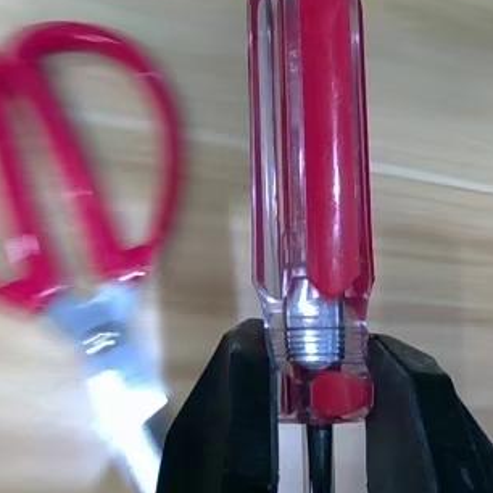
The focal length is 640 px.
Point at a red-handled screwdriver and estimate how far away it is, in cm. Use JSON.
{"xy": [311, 169], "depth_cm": 11.9}
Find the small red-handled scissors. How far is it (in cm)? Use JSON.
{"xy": [31, 202], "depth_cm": 18.6}
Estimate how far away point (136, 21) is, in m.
0.217
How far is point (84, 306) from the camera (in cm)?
18.4
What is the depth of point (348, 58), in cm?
12.3
